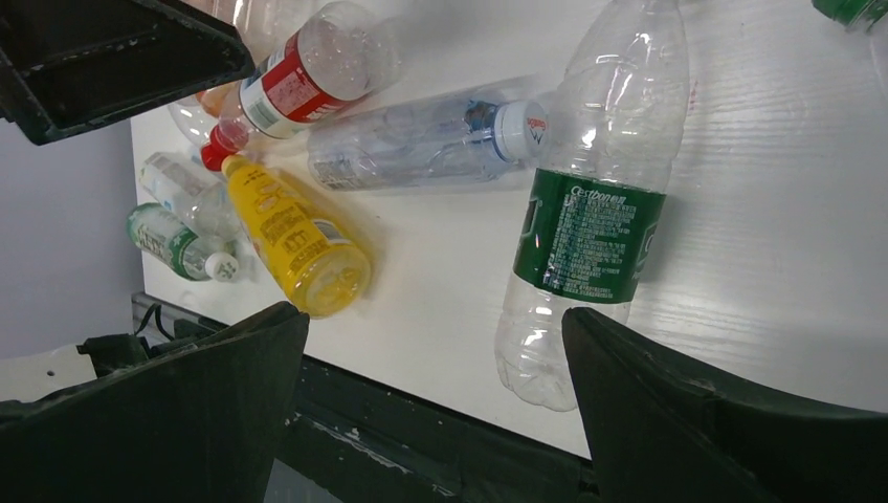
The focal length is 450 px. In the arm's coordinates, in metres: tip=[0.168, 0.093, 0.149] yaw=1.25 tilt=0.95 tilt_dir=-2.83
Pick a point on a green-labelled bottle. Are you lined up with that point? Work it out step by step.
Green-labelled bottle: at (592, 236)
Going straight down, the gripper lands at: (548, 266)
Offset right in the image ≈ 0.018 m
Offset up in the image ≈ 0.015 m
Image right, in the arm's axes = (cos(yaw), sin(yaw)) = (cos(1.25), sin(1.25)) = (0.315, 0.949)
Image up, in the arm's axes = (-sin(yaw), cos(yaw)) = (-0.949, 0.315)
Move = offset right * image right + offset up * image up = 0.018 * (0.315, 0.949) + 0.015 * (-0.949, 0.315) = (-0.009, 0.022) m
Target = tip + move = (0.168, 0.093) + (-0.009, 0.022) = (0.159, 0.115) m
Length of the move = sqrt((-0.009)^2 + 0.022^2) = 0.024 m
Lined up (within 0.02 m)? 0.024 >= 0.02, so no
